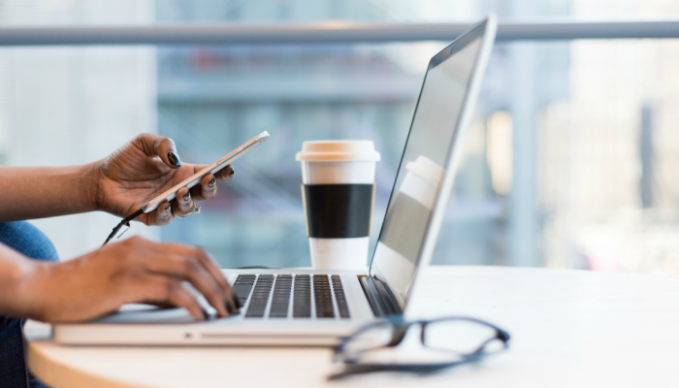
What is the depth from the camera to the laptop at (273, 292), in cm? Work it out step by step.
Edge pixels: (53, 340), (496, 25)
Real size parallel to the image plane: about 43.2 cm
Apparent size = sqrt((496 - 53)^2 + (340 - 25)^2) = 544 px
Focal length: about 530 px
Distance = focal length * real size / apparent size = 530 * 43.2 / 544 = 42.1 cm
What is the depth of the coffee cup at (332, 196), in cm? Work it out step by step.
Edge pixels: (337, 140), (337, 269)
Real size parallel to the image plane: about 18.3 cm
Apparent size = 269 - 140 = 129 px
Distance = focal length * real size / apparent size = 530 * 18.3 / 129 = 75.2 cm
